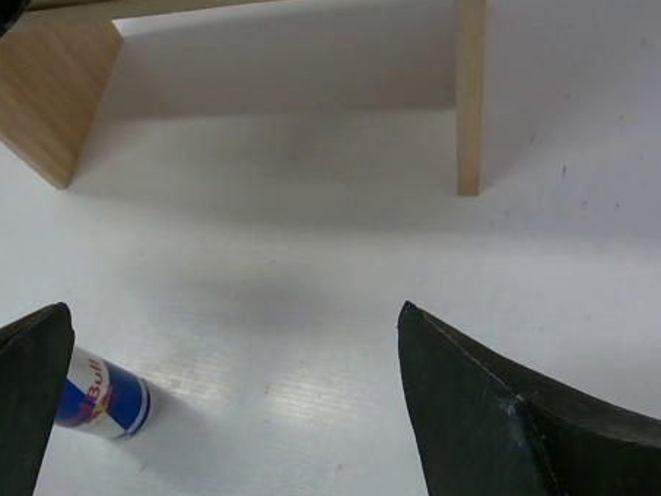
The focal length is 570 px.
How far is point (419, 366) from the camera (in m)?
0.128
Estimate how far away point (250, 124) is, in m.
0.530
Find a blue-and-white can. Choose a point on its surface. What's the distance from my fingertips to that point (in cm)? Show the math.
Where the fingertips would meet: at (231, 321), depth ≈ 14.9 cm
Blue-and-white can: at (105, 400), depth ≈ 38.9 cm
Ahead = object depth − fingertip depth = 38.9 − 14.9 = 24.0 cm
Right of the fingertips ≈ -9.5 cm
Down from the fingertips ≈ 8.3 cm
Total distance = √(ahead² + right² + down²) = √(24.0² + (-9.5)² + 8.3²) = 27.1 cm
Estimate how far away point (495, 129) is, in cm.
44.8
